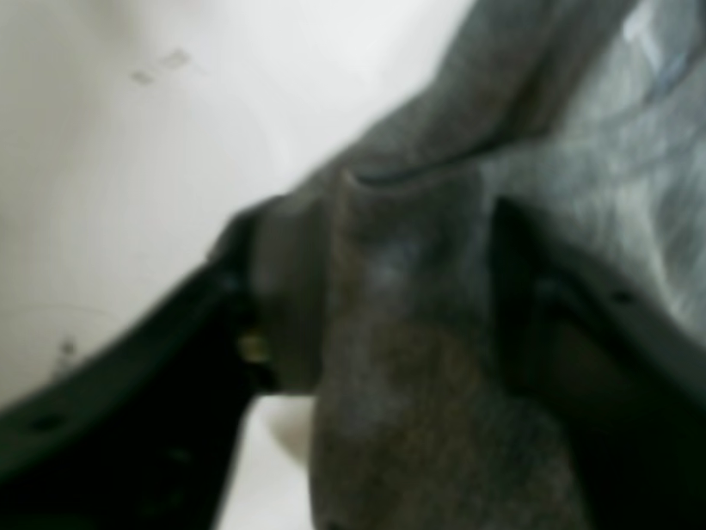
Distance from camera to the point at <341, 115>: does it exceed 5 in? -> Yes
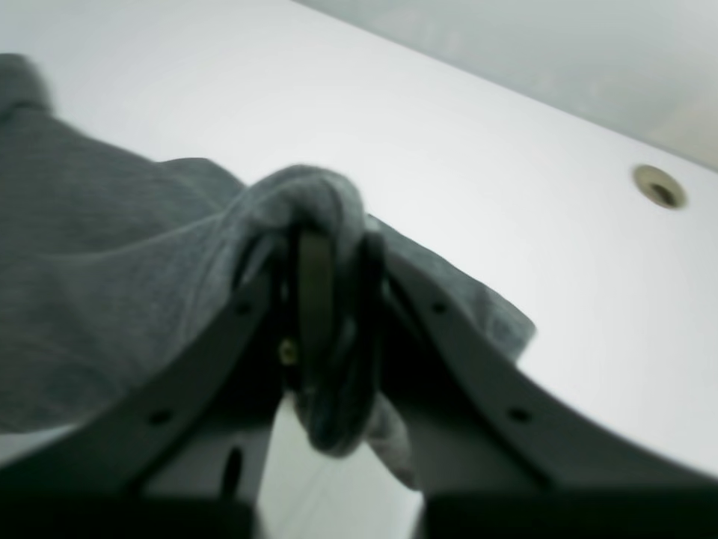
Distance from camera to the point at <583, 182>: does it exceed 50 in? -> No
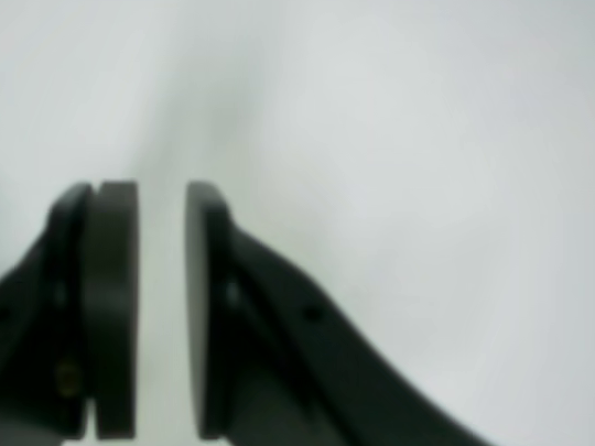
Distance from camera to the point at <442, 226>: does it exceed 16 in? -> No
